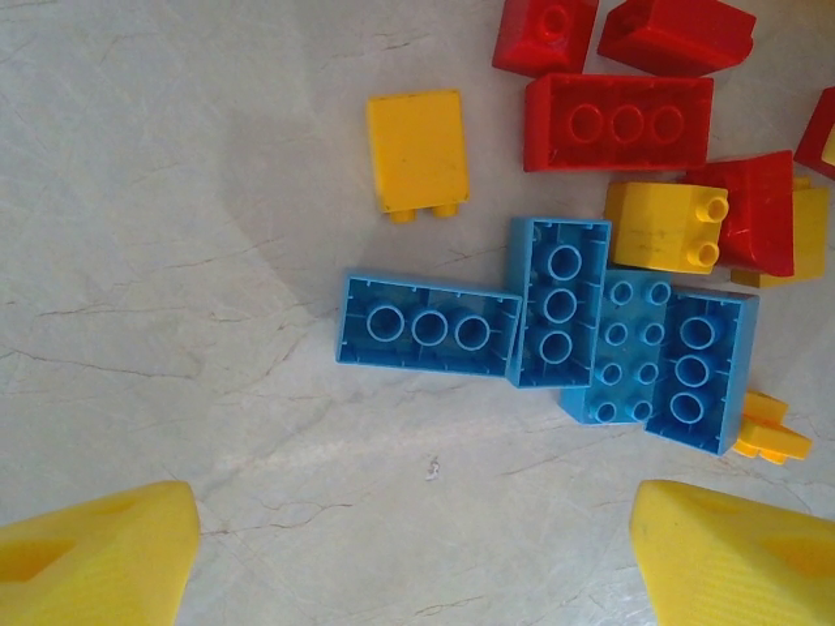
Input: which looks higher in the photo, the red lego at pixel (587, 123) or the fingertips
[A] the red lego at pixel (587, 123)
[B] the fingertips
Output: [A] the red lego at pixel (587, 123)
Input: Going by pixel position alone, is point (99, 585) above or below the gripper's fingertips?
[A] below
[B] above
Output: [A] below
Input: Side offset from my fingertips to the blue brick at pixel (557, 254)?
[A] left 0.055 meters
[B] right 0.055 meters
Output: [B] right 0.055 meters
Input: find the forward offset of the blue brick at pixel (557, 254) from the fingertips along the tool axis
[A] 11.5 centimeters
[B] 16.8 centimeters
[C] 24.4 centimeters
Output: [A] 11.5 centimeters
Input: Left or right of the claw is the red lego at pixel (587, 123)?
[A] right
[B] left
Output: [A] right
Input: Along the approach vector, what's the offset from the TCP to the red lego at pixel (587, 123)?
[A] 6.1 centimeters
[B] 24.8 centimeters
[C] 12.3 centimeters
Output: [C] 12.3 centimeters
